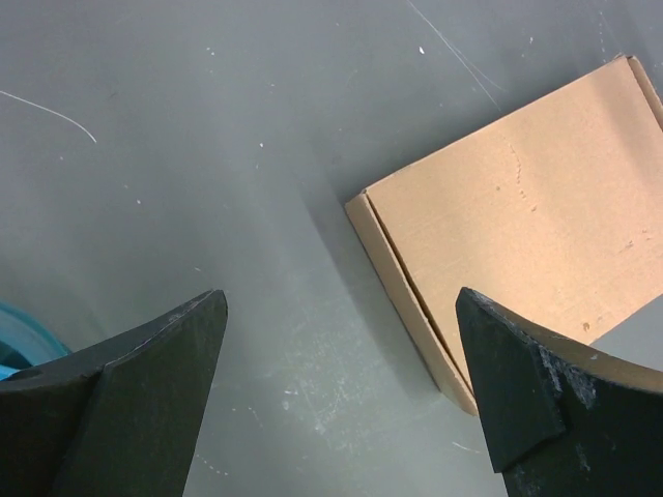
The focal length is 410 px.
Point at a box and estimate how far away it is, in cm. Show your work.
Location: (535, 212)
Opposite edges: (487, 126), (596, 338)
Size in pixels = √((596 - 487)² + (338 - 126)²) = 238 px
Real size ≈ 18.1 cm
Distance = focal length × real size / size in pixels = 410 × 18.1 / 238 = 31.2 cm
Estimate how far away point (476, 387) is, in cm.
13.0
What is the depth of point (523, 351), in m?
0.095
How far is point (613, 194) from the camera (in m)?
0.318
